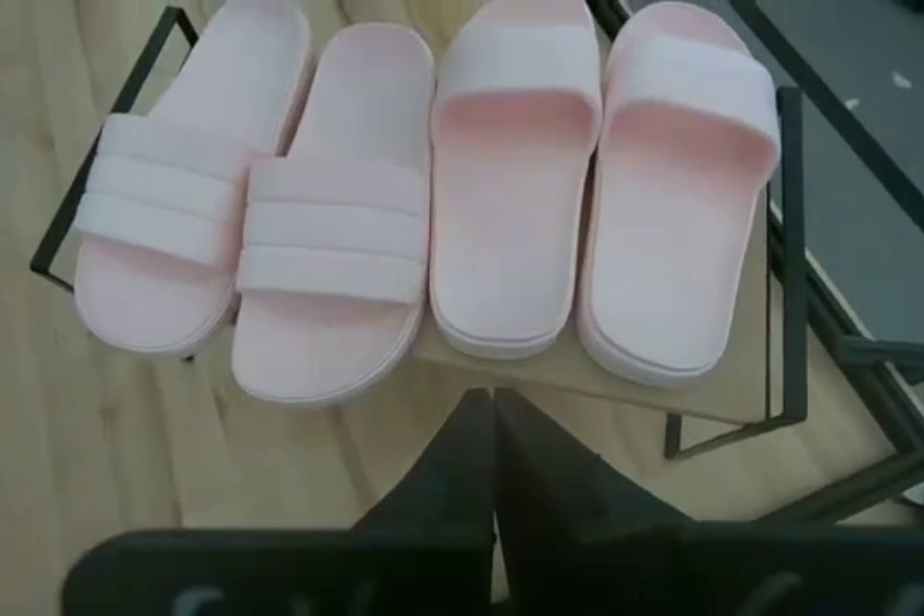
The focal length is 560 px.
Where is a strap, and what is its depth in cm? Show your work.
Location: (337, 213)
Edge pixels: (247, 221), (426, 236)
Span in the image = sqrt((426 - 247)^2 + (236 - 221)^2) = 180 px
Physical span ≈ 9.2 cm
Distance from the camera = focal length * physical span / span in the image = 560 * 9.2 / 180 = 28.6 cm
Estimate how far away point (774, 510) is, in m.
0.41
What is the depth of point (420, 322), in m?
0.30
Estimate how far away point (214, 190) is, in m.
0.29
